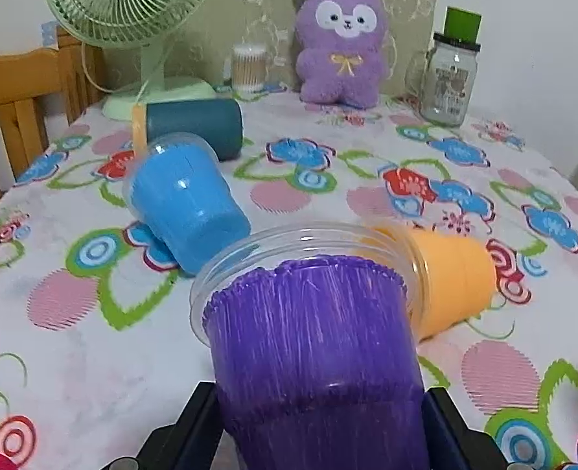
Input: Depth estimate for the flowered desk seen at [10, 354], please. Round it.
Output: 20 centimeters
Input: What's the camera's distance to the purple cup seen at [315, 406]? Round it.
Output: 8 centimeters
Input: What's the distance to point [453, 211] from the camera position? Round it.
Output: 36 centimeters
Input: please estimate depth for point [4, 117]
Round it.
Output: 61 centimeters
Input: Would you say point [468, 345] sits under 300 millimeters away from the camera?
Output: yes
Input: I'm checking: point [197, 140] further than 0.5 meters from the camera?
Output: no
